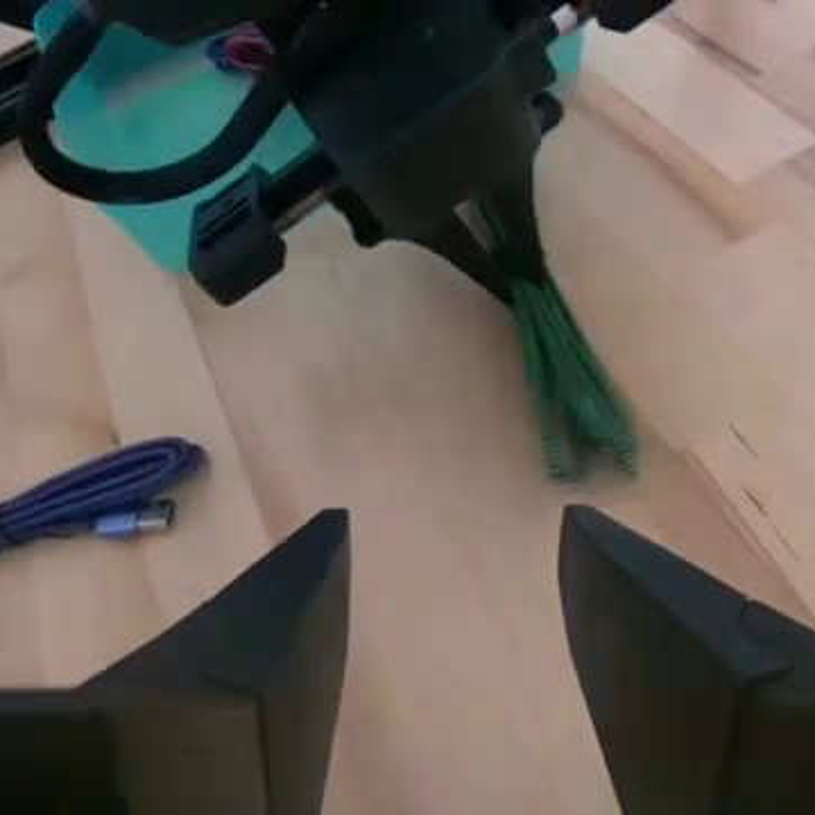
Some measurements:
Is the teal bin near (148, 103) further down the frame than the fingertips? No.
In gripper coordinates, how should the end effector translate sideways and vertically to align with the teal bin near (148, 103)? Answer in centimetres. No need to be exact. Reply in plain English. The in-plane displacement from the gripper axis to the teal bin near (148, 103) amounts to 16 cm left and 8 cm up.
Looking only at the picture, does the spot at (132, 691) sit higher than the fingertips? No.
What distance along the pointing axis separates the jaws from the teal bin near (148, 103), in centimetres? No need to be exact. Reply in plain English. The along-axis distance from the fingertips to the teal bin near (148, 103) works out to 39 cm.
